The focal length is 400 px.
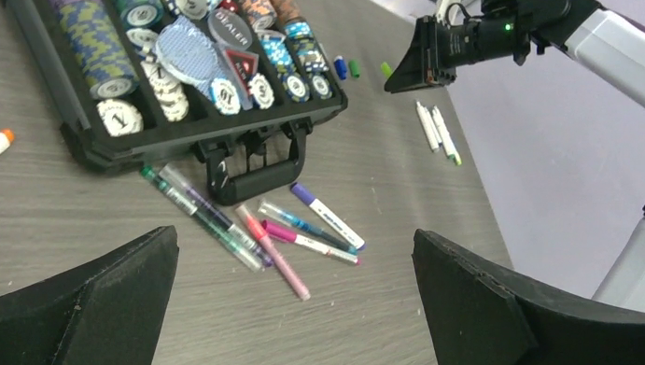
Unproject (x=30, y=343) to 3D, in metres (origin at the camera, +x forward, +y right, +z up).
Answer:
(0.065, -0.050, -0.028)

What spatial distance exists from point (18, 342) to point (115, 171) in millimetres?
302

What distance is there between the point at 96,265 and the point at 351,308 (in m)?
0.39

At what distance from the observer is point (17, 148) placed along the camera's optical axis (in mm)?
290

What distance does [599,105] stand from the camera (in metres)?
0.75

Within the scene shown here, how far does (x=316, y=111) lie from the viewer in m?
0.47

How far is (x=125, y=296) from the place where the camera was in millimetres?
102

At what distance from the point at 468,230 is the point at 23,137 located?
667 millimetres

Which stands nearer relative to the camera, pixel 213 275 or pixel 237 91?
pixel 213 275

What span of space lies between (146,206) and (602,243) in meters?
0.76

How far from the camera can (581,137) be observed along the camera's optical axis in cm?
76.6

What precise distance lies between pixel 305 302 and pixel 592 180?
24.31 inches

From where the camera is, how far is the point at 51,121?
0.31 metres

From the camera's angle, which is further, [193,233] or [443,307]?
[193,233]

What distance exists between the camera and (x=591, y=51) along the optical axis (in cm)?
47.3

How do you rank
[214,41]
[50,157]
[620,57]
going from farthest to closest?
[620,57], [214,41], [50,157]

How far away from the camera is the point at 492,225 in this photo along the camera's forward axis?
2.656ft

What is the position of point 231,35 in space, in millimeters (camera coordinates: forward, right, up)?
(414, -95, 151)

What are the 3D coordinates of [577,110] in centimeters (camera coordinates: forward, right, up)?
(77.5, 47.4, 13.4)

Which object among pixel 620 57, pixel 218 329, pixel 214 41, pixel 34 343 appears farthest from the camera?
pixel 620 57

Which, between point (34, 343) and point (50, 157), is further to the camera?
point (50, 157)

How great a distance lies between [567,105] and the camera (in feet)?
2.58

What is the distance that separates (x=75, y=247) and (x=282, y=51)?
0.30 meters
